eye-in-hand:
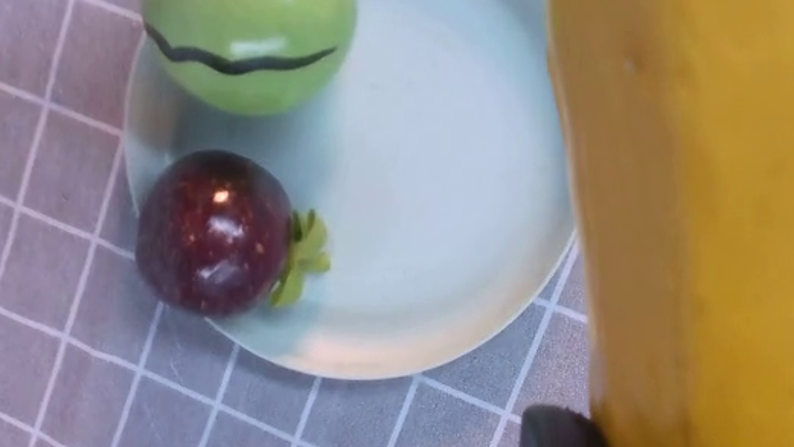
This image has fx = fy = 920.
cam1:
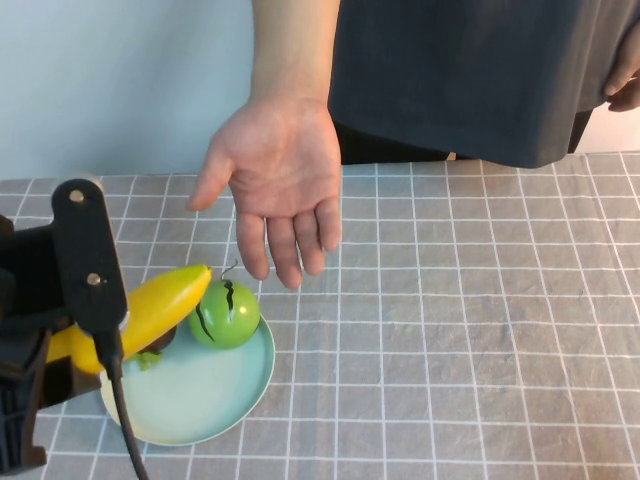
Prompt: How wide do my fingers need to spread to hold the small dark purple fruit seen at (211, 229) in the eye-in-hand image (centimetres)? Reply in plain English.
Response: Around 5.6 cm across.

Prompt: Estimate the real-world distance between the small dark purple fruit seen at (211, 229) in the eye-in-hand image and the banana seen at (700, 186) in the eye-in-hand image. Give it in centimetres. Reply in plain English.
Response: approx 26.2 cm

